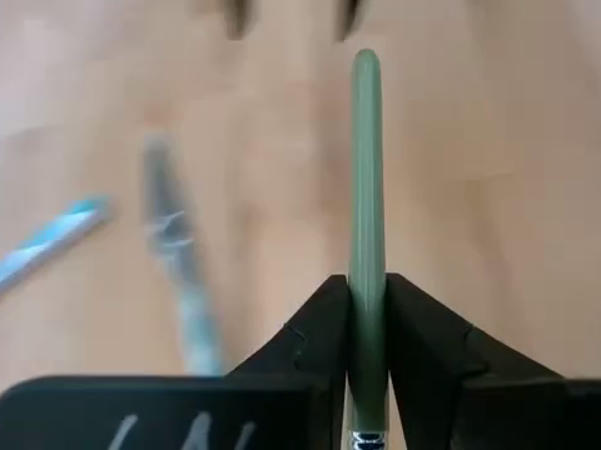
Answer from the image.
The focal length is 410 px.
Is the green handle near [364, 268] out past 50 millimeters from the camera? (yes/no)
Yes.

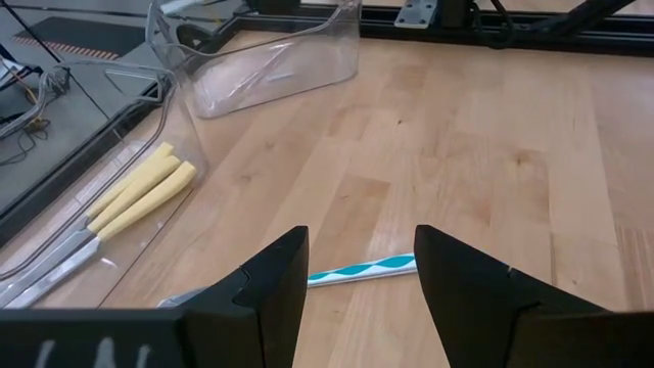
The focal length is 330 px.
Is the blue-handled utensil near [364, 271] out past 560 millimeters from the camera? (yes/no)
No.

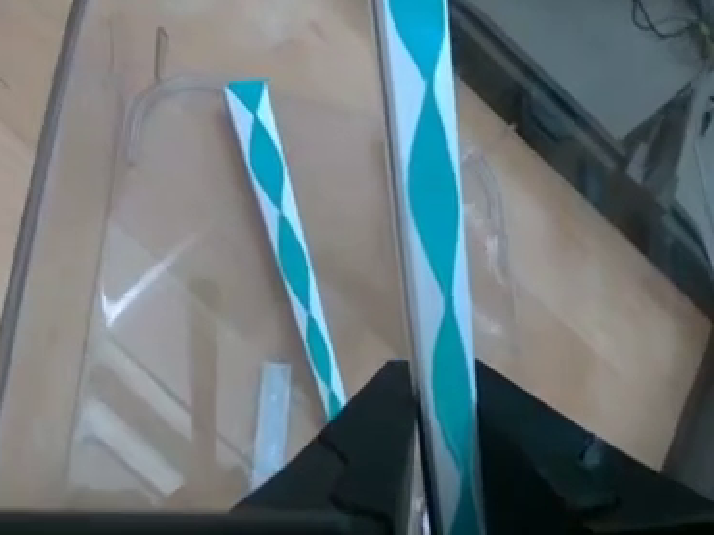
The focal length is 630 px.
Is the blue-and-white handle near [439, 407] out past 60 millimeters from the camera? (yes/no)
Yes.

